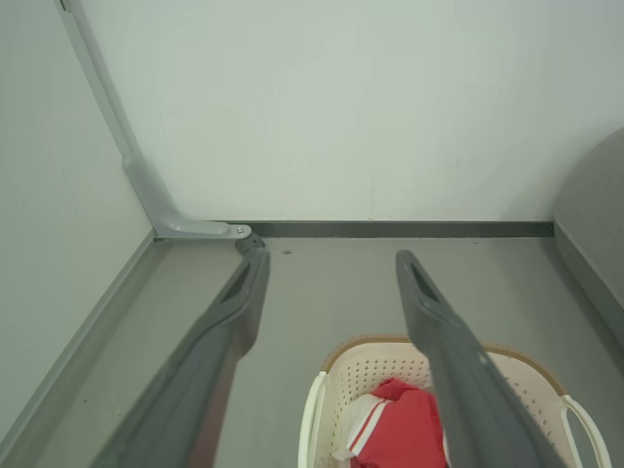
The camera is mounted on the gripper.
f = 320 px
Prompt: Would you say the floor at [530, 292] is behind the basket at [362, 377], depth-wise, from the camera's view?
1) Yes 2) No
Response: 1

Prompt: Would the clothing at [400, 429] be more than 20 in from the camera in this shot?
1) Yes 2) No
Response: 2

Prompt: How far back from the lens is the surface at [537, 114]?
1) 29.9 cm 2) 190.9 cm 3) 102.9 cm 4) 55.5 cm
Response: 4

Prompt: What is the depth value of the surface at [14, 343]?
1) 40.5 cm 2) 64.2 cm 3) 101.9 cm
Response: 1

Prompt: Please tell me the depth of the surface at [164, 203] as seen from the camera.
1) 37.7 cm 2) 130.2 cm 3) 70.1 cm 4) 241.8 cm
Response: 3

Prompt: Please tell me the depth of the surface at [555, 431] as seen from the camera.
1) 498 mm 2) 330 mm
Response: 2

